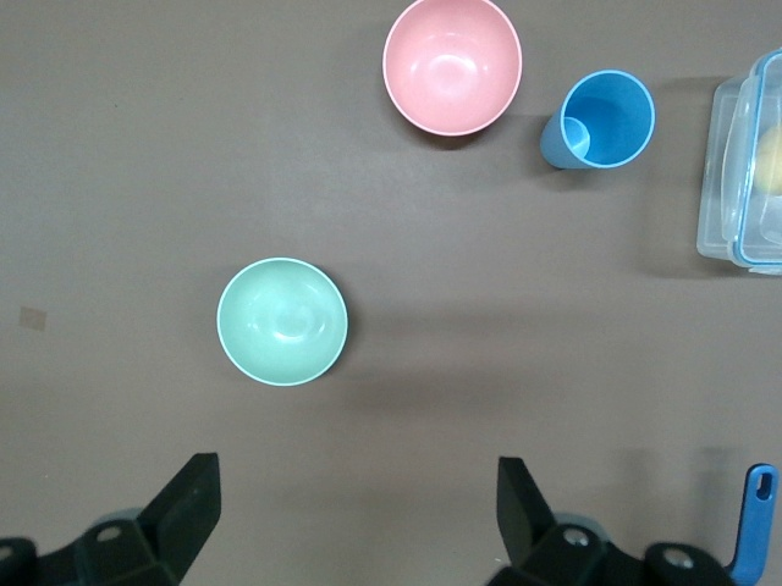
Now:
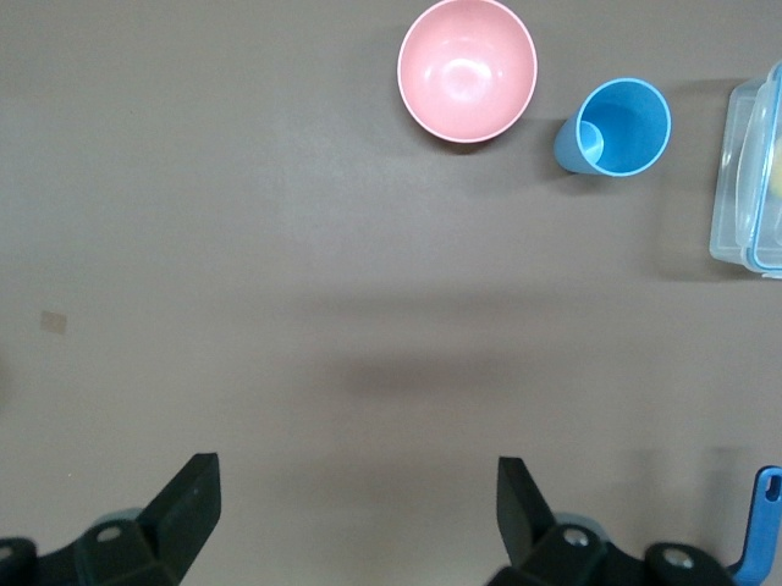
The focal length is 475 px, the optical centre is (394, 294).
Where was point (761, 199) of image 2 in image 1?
[746, 195]
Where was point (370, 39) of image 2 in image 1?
[357, 35]
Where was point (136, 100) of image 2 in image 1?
[120, 94]
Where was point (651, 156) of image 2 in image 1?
[637, 147]
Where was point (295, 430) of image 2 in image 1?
[279, 430]
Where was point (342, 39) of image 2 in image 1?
[329, 35]
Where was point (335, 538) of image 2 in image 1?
[320, 543]
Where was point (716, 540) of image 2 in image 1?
[710, 539]
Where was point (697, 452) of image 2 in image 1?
[688, 451]
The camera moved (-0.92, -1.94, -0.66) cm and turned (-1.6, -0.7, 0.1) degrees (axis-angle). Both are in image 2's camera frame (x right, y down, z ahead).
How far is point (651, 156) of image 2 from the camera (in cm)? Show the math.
Same point in image 1: (637, 147)
Lens distortion: small
With the camera's turn undone = (637, 147) rotated by (1.6, 0.7, -0.1) degrees = (646, 131)
Disparity in y = 131 - 156 = -25 px
Pixels from centre = 131 - 294 = -163 px
Depth = (focal length * move down - pixels from centre * move ahead) / disparity = (475 * (-1.94) - (-163) * (-0.66)) / (-25) = (-921.5 - 107.58) / (-25) = -1029.08 / (-25) = 41.2 cm
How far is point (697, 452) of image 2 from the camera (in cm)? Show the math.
Same point in image 1: (688, 451)
Lens distortion: small
With the camera's turn undone = (688, 451) rotated by (1.6, 0.7, -0.1) degrees = (694, 437)
Disparity in y = 437 - 452 = -15 px
Pixels from centre = 437 - 294 = 143 px
Depth = (focal length * move down - pixels from centre * move ahead) / disparity = (475 * (-1.94) - 143 * (-0.66)) / (-15) = (-921.5 - (-94.38)) / (-15) = -827.12 / (-15) = 55.1 cm
